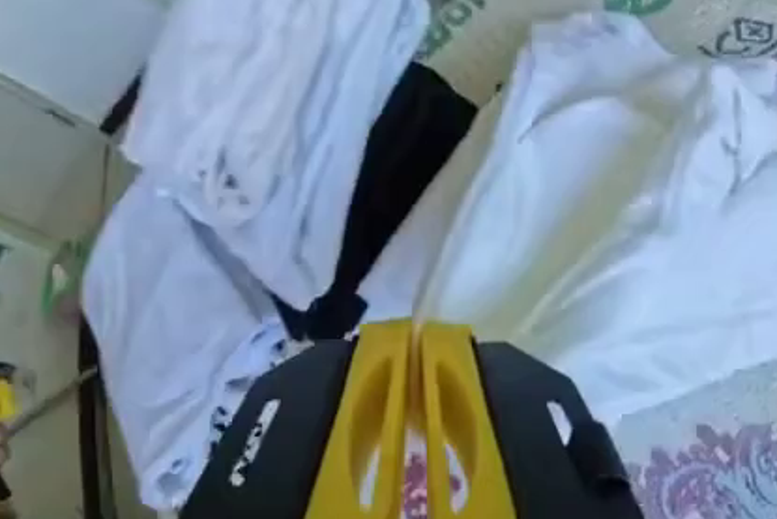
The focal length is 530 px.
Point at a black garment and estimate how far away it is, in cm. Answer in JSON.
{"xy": [422, 120], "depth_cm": 27.9}
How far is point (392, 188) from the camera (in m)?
0.291
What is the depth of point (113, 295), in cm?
44.3
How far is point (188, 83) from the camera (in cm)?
26.6
